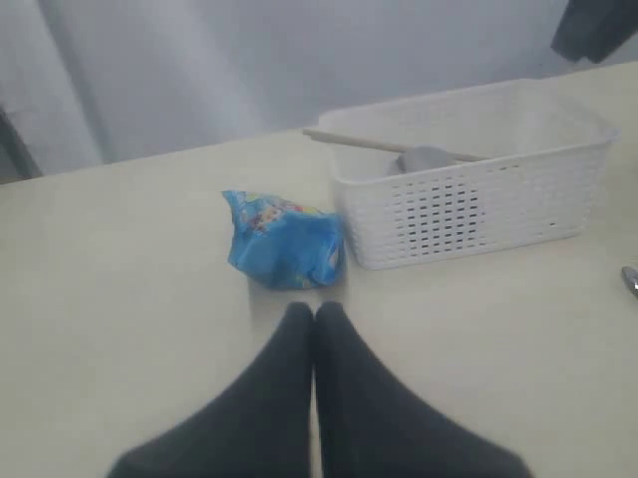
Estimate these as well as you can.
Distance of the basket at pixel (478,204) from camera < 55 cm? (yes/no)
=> yes
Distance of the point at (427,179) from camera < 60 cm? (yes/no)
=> yes
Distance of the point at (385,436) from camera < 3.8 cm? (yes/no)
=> no
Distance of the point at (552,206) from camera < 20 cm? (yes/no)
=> no
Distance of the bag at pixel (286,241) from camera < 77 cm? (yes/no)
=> yes
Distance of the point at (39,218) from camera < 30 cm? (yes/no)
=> no
